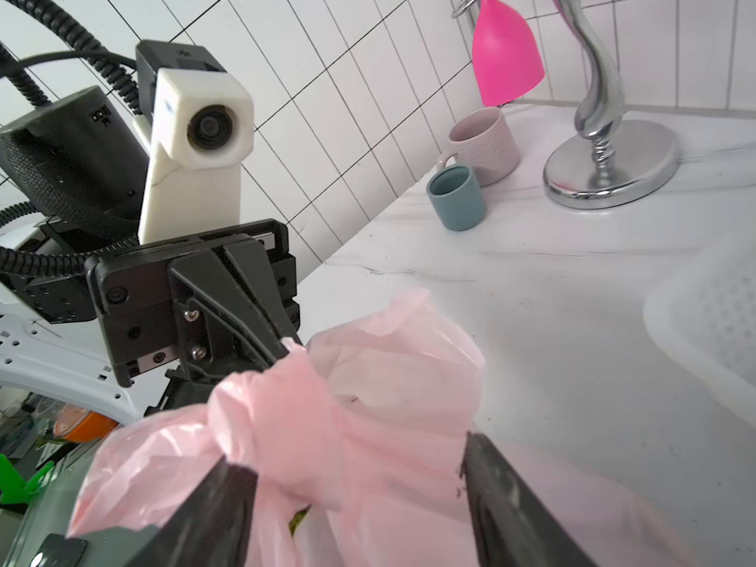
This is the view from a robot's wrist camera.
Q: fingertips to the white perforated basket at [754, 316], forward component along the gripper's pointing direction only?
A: Around 5.6 inches
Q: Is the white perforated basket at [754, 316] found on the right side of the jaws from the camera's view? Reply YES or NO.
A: YES
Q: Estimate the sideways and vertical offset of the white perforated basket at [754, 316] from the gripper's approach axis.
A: Right: 11.2 inches, down: 2.2 inches
